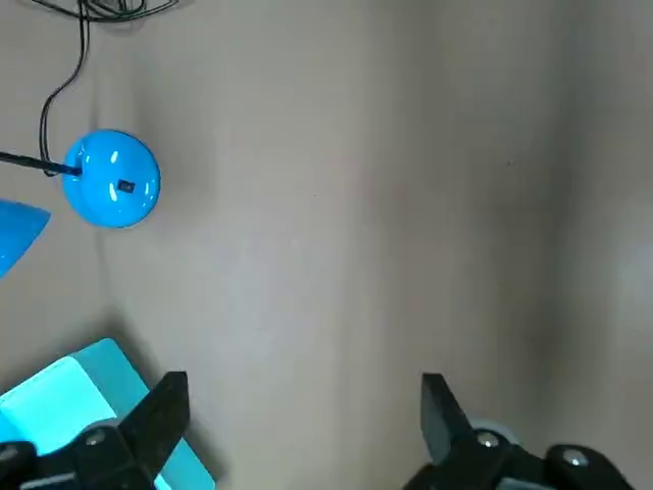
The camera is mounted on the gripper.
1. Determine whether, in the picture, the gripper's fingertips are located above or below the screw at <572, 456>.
Above.
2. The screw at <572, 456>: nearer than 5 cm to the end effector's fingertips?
Nope.
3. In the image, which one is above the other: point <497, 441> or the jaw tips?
The jaw tips.
